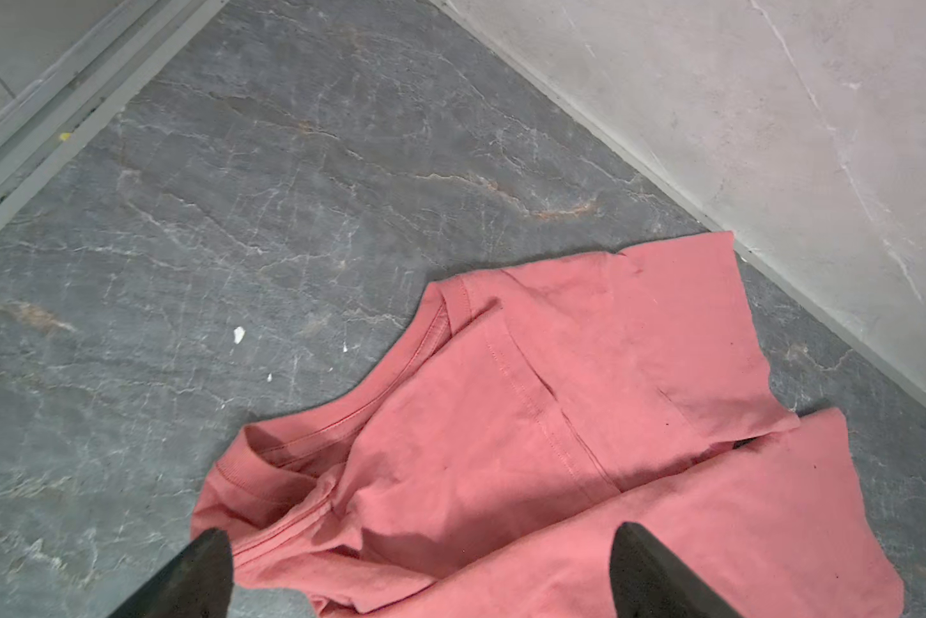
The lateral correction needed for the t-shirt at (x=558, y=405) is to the right.
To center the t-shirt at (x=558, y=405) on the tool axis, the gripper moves 4.4 inches to the right and 5.2 inches down.
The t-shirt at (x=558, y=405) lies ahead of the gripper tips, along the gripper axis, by 8.5 inches.
